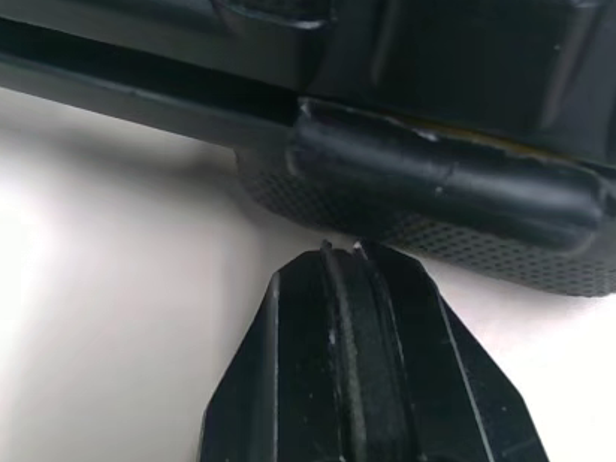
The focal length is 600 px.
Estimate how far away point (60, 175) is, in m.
0.11
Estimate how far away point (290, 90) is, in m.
0.07
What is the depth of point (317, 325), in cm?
6.7
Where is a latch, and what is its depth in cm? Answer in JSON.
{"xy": [446, 183], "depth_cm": 6.6}
